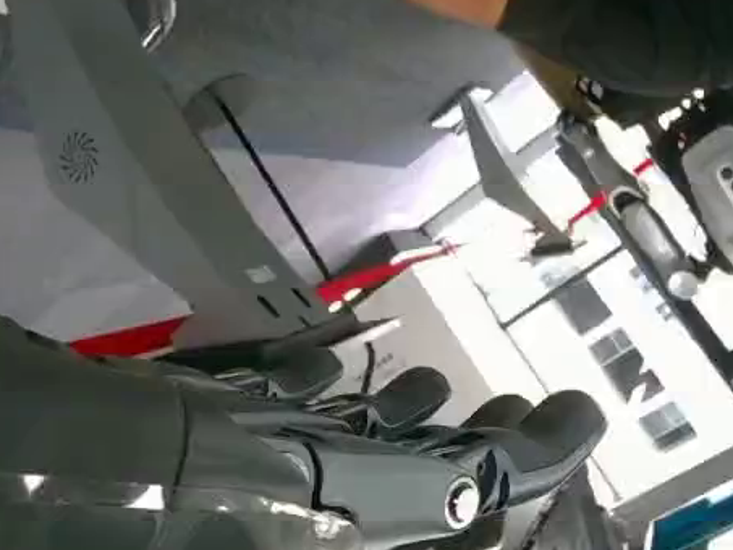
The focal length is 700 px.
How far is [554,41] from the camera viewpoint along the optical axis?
887 mm

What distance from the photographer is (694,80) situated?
93.4 cm

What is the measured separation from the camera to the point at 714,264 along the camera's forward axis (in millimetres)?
1893

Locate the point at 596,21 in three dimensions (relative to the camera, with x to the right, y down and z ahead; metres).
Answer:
(0.294, -0.325, 0.868)

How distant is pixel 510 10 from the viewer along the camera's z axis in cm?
85.5

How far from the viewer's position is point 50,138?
1.262 metres

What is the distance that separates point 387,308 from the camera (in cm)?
551.2

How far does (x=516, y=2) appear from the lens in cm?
84.8

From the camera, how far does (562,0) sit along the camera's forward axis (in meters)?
0.851

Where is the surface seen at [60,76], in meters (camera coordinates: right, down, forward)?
(-0.543, -0.354, 1.247)

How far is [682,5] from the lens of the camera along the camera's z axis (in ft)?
2.900

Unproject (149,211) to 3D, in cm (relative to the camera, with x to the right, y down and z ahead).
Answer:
(-36.1, -10.8, 118.2)
